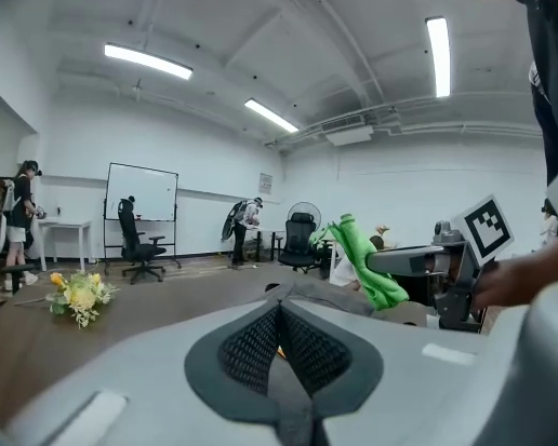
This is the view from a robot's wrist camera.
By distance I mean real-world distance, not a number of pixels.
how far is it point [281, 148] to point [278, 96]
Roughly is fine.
1.9 metres.
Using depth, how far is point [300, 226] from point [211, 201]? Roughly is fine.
2.0 metres.
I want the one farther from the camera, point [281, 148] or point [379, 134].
Point [281, 148].
